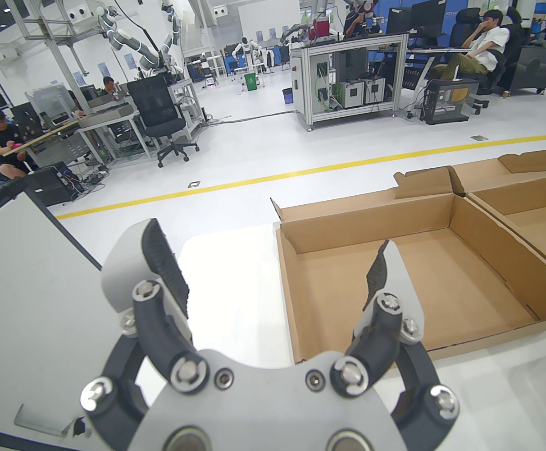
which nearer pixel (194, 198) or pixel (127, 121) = Pixel (194, 198).
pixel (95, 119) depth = 2.84 m.
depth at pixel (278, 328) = 0.31 m.
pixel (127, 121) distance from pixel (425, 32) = 4.14 m.
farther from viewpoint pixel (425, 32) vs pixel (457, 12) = Pixel (457, 12).
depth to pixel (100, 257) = 1.61 m.
